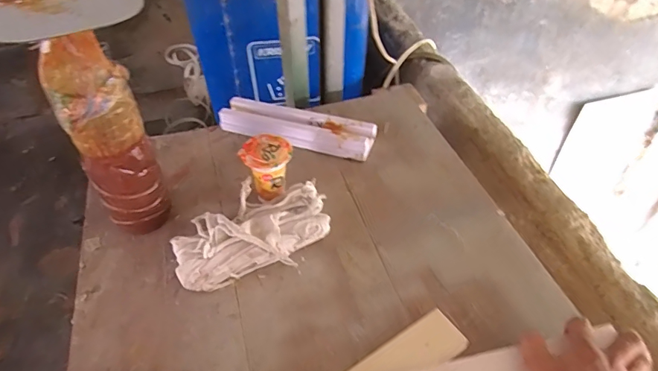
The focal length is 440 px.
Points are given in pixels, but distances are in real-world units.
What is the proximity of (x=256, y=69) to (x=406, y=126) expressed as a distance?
60.9 centimetres

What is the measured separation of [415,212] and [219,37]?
797mm

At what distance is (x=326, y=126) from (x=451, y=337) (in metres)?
0.416

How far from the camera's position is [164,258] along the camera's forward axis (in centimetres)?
60.3

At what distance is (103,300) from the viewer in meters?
0.563

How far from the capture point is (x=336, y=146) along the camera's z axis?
74.2 centimetres

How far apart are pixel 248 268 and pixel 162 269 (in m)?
0.121

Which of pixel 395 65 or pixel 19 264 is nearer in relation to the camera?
pixel 395 65

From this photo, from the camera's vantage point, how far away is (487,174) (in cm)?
112.4

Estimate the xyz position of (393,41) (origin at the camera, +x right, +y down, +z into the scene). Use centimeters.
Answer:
(22.6, -50.5, 153.7)

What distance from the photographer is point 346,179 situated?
0.708 meters

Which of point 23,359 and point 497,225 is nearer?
point 497,225

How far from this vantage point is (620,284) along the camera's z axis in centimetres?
83.2

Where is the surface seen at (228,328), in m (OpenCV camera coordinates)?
(-0.123, 0.176, 0.539)

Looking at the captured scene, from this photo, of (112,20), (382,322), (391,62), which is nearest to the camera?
(112,20)

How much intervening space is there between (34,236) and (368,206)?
5.991ft

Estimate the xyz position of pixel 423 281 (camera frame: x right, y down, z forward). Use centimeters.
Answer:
(12.5, 12.7, 57.9)

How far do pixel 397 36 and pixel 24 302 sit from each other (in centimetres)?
155.2

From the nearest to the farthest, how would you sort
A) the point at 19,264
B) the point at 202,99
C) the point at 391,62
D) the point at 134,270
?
1. the point at 134,270
2. the point at 391,62
3. the point at 19,264
4. the point at 202,99

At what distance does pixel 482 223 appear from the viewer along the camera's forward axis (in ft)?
2.127

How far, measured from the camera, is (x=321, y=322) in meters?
0.544

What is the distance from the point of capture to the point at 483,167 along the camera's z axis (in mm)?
1133

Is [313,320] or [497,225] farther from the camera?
[497,225]
